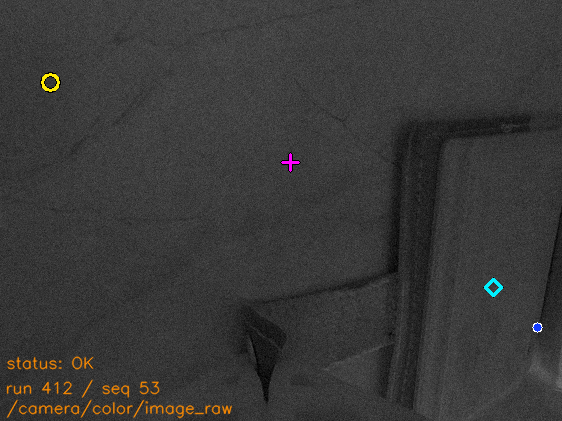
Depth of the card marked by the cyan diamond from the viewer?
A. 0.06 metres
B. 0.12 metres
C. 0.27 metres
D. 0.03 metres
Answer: B
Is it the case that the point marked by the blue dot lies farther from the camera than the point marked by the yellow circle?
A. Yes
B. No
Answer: A
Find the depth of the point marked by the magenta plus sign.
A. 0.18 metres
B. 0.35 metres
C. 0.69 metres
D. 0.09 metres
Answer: D
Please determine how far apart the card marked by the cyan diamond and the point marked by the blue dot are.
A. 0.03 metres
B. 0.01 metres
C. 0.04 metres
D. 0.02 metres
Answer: C
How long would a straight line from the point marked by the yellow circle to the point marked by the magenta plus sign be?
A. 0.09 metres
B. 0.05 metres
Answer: B
